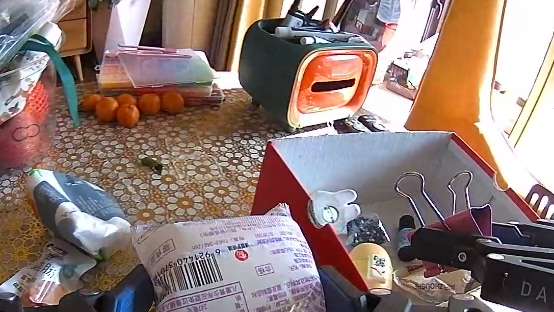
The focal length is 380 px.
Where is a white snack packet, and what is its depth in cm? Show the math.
Pixel: (239, 264)
Endpoints: (157, 304), (319, 277)
Apparent size = √((319 - 157)² + (304 - 277)²) = 164 px
Real size ≈ 5.6 cm
Distance = focal length × real size / apparent size = 380 × 5.6 / 164 = 13.0 cm
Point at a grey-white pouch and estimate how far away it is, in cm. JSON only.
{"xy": [76, 210], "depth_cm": 31.2}
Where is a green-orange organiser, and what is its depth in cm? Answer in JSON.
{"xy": [310, 75], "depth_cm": 53.4}
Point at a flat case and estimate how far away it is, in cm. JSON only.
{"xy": [157, 75], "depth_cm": 58.5}
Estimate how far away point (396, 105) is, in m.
2.132
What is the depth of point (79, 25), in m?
1.508
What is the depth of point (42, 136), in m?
0.507
